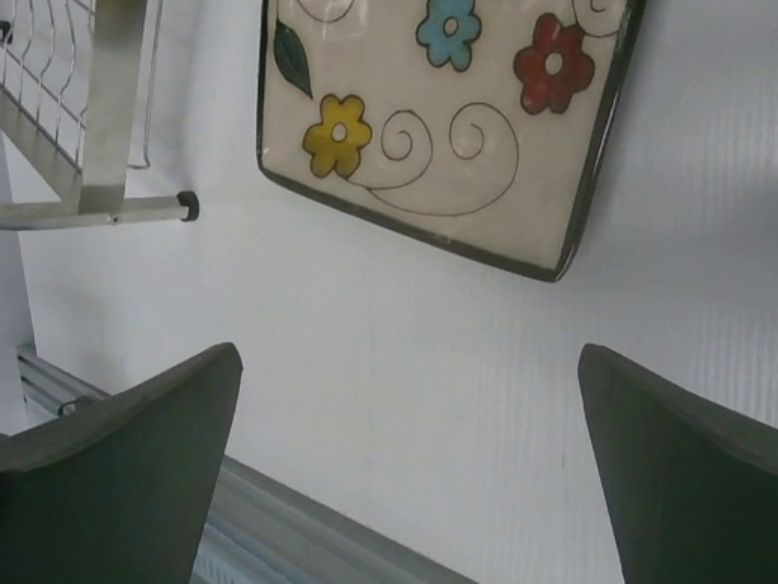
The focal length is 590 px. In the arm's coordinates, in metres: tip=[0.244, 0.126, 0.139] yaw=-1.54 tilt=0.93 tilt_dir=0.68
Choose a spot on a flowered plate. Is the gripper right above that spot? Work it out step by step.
Flowered plate: pixel (444, 58)
Spot straight below the gripper: (602, 288)
Error right in the picture ~ -0.076 m
Error up in the picture ~ 0.100 m
Picture right, in the arm's axes = (cos(yaw), sin(yaw)) = (cos(-1.54), sin(-1.54)) = (0.031, -1.000)
Picture up, in the arm's axes = (-sin(yaw), cos(yaw)) = (1.000, 0.031)
Move = error right * picture right + error up * picture up = -0.076 * (0.031, -1.000) + 0.100 * (1.000, 0.031) = (0.098, 0.079) m
New position = tip + move = (0.244, 0.126) + (0.098, 0.079) = (0.342, 0.205) m
Length of the move = sqrt(0.098**2 + 0.079**2) = 0.126 m
Lined up (within 0.02 m)? 0.126 >= 0.02, so no
